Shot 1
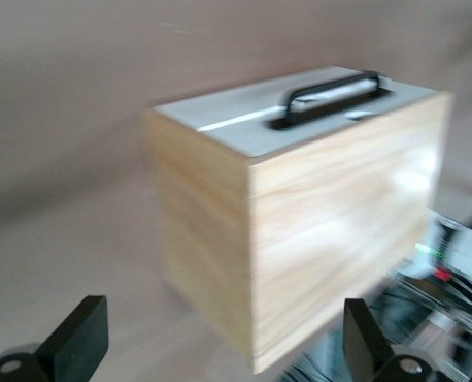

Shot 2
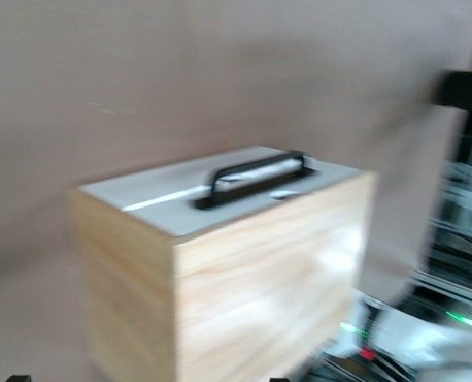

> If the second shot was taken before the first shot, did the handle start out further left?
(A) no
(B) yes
(B) yes
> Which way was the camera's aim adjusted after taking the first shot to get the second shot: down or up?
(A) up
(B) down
(A) up
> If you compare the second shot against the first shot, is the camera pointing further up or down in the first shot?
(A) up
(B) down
(B) down
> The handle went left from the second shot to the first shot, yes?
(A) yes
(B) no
(B) no
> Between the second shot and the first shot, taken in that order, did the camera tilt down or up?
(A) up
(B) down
(B) down
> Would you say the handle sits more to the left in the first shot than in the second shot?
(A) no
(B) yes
(A) no
